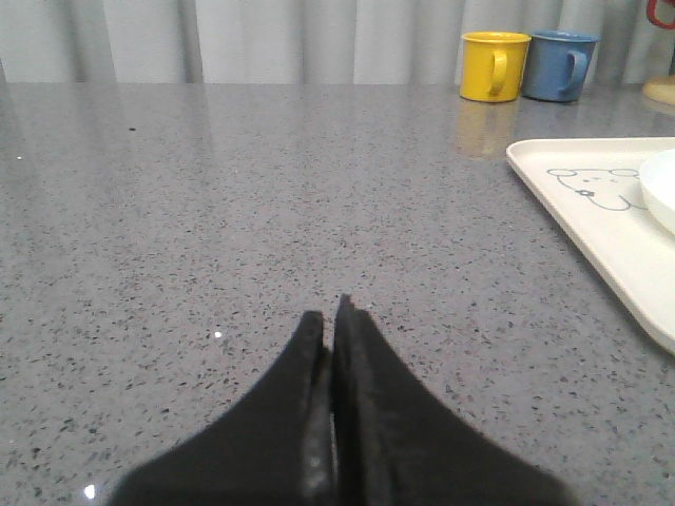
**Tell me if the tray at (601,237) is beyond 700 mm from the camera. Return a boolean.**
False

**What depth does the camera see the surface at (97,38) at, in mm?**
689 mm.

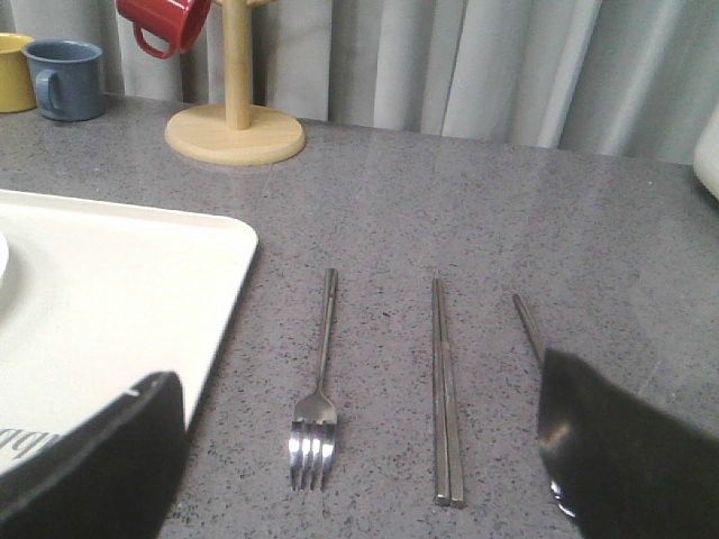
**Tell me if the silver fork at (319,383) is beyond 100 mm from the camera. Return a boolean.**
True

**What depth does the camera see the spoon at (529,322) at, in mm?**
399 mm.

